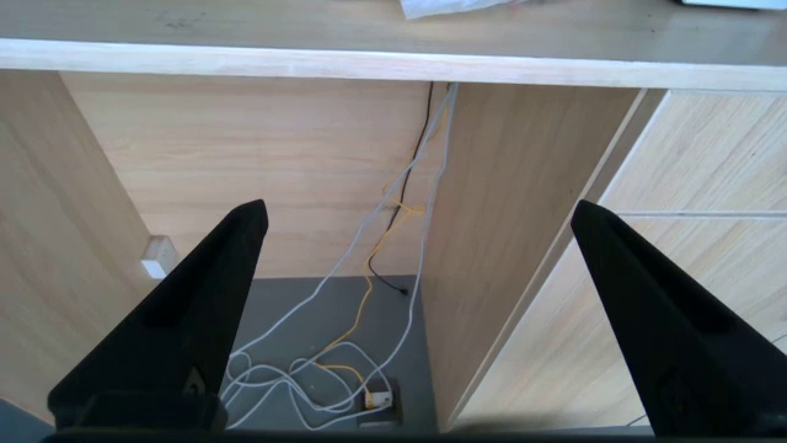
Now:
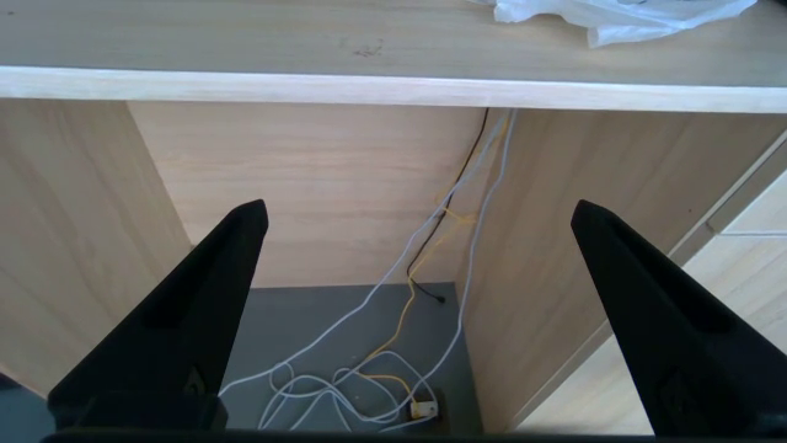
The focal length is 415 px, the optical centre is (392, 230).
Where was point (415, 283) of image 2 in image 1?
[376, 276]
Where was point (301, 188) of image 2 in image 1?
[254, 178]
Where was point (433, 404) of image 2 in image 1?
[388, 394]
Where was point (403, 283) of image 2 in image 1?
[362, 275]
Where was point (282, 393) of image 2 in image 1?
[237, 382]
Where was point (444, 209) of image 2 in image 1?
[398, 202]
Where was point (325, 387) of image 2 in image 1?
[281, 376]
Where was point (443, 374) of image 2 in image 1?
[397, 365]
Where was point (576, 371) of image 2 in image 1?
[497, 357]
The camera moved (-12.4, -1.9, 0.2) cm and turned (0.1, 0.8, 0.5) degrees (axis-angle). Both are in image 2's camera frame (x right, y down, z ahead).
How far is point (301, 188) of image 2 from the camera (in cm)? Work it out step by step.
Match in image 1: (254, 178)
Lens distortion: small
Corrected for the turn = (254, 178) rotated by (-0.1, -0.8, -0.5) degrees = (247, 180)
Shift in x = 247 - 301 = -54 px
Pixels from centre = 247 - 392 = -145 px
Depth = (focal length × move right - pixels from centre × move ahead) / shift = (415 × (-12.4) - (-145) × 0.2) / (-54) = (-5146 - (-29)) / (-54) = -5117 / (-54) = 94.8 cm
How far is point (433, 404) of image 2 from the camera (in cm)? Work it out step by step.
Match in image 1: (388, 394)
Lens distortion: small
Corrected for the turn = (388, 394) rotated by (-0.1, -0.8, -0.5) degrees = (384, 395)
Shift in x = 384 - 433 = -49 px
Pixels from centre = 384 - 392 = -8 px
Depth = (focal length × move right - pixels from centre × move ahead) / shift = (415 × (-12.4) - (-8) × 0.2) / (-49) = (-5146 - (-1.6)) / (-49) = -5144.4 / (-49) = 105.0 cm
